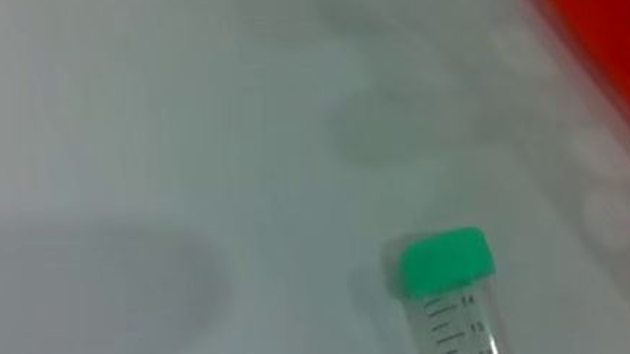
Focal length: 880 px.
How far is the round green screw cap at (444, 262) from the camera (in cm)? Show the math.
Physical size ~ 2.0 cm
Opposite edges: (402, 277), (488, 248)
Size in the image = sqrt((488 - 402)**2 + (277 - 248)**2) = 91 px
Depth = focal length * physical size / size in the image = 880 * 2.0 / 91 = 19.3 cm
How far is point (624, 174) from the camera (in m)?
0.227
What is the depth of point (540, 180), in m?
0.218
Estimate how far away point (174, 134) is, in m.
0.190
